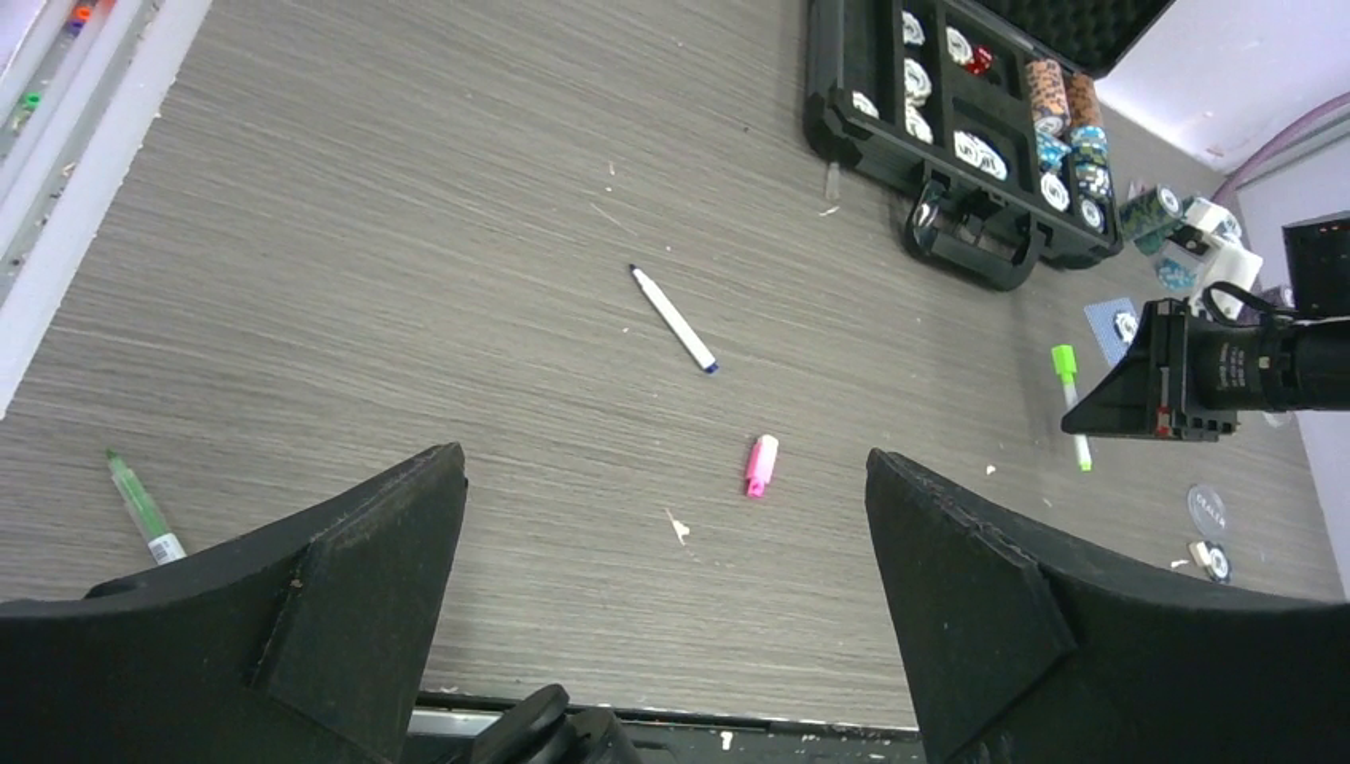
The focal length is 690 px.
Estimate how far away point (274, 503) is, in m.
0.321
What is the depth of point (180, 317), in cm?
32.8
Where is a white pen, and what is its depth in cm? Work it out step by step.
Pixel: (648, 287)
Opposite edges: (631, 265), (714, 370)
Size in pixels = √((714 - 631)² + (370 - 265)²) = 134 px
Physical size ≈ 8.7 cm
Distance from the camera = focal length × physical size / size in pixels = 690 × 8.7 / 134 = 44.8 cm
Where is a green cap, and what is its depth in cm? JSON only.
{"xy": [1065, 366], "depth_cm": 62.0}
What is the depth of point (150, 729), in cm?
6.2
